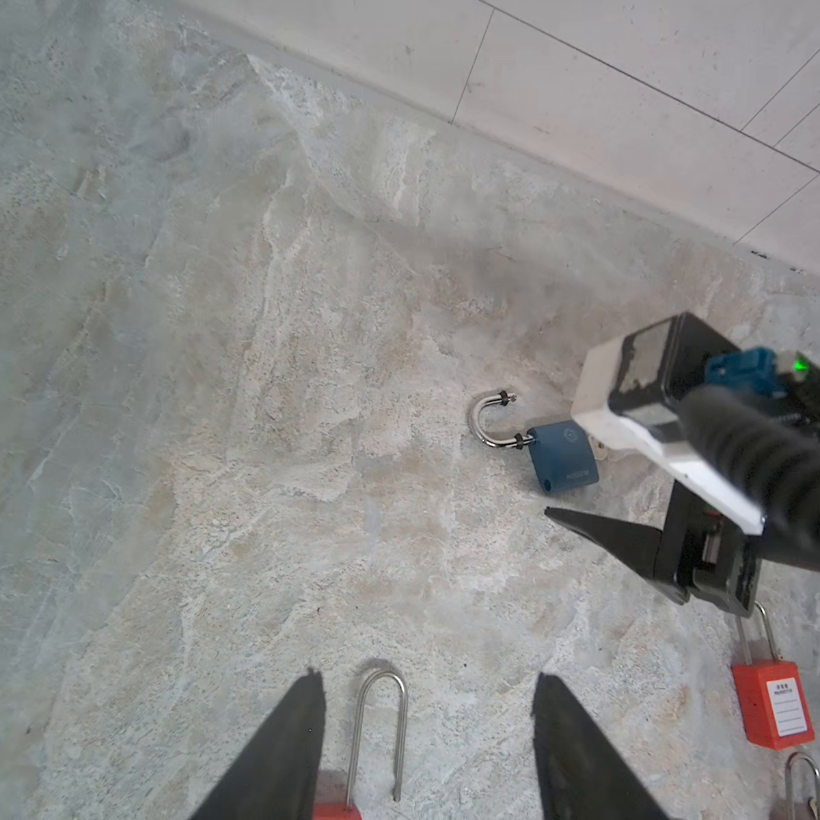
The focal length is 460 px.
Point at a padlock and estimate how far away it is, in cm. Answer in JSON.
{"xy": [771, 695], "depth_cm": 30.4}
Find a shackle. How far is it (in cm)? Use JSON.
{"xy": [384, 673], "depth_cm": 24.8}
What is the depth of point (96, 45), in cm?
30.9
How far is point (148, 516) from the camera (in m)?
0.239
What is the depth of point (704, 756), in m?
0.299
